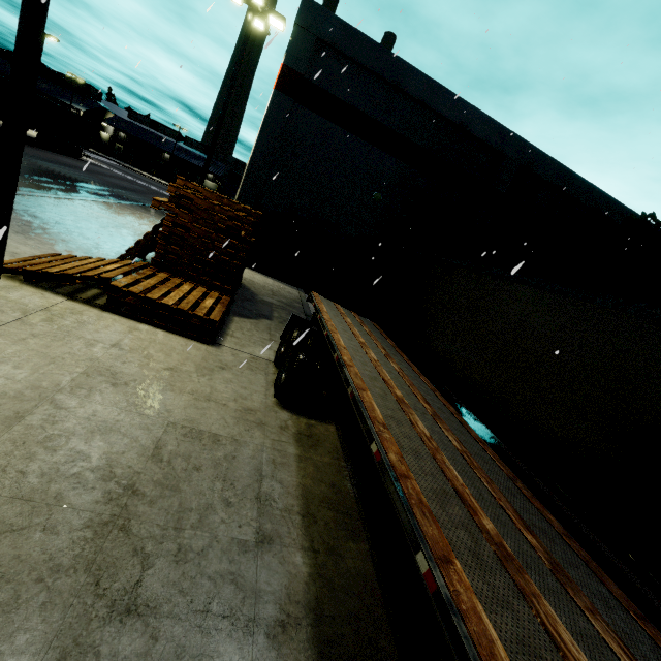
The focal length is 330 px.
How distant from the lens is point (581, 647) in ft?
6.11

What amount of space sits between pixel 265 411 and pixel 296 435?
2.11 ft

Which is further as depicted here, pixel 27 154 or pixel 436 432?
pixel 27 154

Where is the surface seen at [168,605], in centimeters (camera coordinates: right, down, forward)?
(-117, 200, 240)

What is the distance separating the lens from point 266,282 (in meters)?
14.7

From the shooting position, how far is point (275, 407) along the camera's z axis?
548cm

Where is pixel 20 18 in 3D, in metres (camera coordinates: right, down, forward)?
(-3.79, -3.81, 4.03)

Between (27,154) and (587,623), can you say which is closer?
(587,623)

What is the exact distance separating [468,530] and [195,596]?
210cm

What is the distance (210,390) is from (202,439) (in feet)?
3.76

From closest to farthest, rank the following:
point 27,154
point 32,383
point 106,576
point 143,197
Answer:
point 106,576
point 32,383
point 27,154
point 143,197

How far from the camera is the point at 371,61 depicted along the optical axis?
46.1 ft

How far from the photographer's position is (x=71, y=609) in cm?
216

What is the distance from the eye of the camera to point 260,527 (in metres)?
3.30

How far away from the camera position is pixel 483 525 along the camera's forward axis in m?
2.47

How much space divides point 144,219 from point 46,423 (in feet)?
51.8

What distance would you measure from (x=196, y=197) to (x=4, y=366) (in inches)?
199

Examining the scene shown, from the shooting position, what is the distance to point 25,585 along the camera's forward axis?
2176mm

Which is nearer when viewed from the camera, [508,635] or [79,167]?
[508,635]

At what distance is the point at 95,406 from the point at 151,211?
1969 cm

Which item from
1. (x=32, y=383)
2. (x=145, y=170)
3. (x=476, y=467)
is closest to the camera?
(x=476, y=467)

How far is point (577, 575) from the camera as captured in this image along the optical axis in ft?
8.34

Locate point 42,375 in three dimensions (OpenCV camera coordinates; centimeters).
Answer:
(-344, 54, 396)
